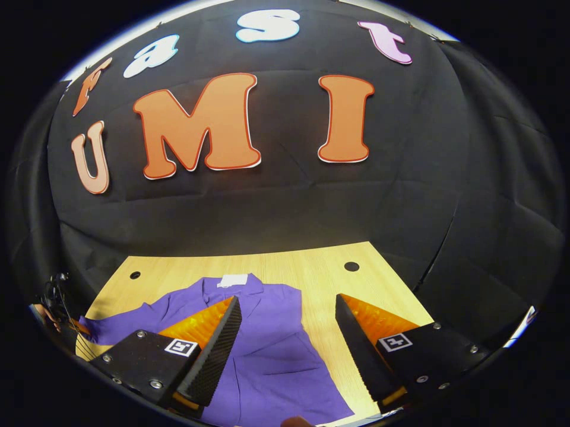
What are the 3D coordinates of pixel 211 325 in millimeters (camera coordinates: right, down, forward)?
(-45, 79, 94)

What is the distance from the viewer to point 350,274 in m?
0.582

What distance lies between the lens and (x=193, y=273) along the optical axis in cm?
59.3

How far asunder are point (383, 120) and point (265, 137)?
0.353 metres

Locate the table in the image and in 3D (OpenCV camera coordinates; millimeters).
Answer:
(316,279), at (100, 236, 572)

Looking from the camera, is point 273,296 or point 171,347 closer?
point 171,347

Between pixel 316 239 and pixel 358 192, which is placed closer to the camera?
pixel 358 192

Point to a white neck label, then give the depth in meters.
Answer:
[233, 280], 0.559 meters

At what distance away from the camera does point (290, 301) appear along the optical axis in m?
0.474

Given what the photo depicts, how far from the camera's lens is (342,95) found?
0.395 m

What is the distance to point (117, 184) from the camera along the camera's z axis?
0.449m

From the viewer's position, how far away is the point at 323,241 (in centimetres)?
71.3

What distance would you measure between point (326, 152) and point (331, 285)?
0.443m

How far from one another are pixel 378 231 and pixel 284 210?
411 mm

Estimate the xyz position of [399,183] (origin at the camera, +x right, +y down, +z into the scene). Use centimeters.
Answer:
(40.6, -12.3, 58.4)

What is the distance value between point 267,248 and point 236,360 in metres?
0.467

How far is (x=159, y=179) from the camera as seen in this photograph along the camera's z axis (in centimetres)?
47.1

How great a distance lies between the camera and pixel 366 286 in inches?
20.42

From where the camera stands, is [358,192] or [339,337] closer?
[339,337]
